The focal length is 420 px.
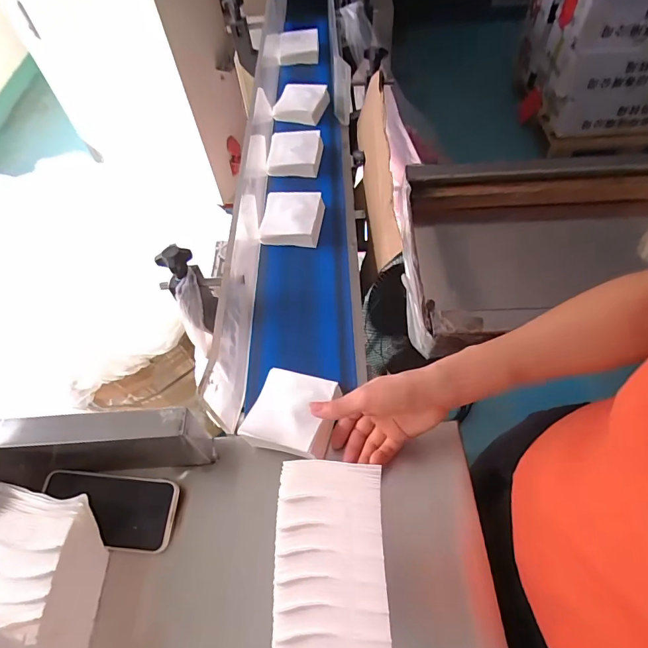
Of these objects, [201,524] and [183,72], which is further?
[183,72]

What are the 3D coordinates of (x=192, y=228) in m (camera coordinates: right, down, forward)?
(-0.624, -0.452, 2.050)

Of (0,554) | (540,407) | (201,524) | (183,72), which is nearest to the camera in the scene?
(0,554)

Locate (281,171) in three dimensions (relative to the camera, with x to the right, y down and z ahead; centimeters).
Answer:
(-7.6, -28.0, 79.3)

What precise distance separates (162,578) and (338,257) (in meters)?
0.504

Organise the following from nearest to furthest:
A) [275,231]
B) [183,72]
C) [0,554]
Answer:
[0,554] < [275,231] < [183,72]

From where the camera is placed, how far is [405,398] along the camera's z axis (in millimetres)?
403

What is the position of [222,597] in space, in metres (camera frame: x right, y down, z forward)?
(-0.109, 0.295, 0.442)

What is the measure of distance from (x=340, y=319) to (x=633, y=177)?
1.611ft

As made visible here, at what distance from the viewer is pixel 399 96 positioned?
1917 millimetres

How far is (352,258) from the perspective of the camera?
0.709m

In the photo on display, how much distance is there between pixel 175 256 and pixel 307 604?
413 mm

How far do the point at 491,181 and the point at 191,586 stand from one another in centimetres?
66.7

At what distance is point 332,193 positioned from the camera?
2.488ft

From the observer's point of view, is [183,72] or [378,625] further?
[183,72]

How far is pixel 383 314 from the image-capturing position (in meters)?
1.048

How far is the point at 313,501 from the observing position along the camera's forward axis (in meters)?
0.379

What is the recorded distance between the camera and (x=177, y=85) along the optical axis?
154.3 centimetres

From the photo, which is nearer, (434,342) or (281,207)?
(434,342)

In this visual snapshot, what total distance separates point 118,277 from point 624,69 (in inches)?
94.65

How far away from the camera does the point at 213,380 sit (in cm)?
44.4

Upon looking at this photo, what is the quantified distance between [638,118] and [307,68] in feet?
6.773

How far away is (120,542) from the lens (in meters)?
0.449
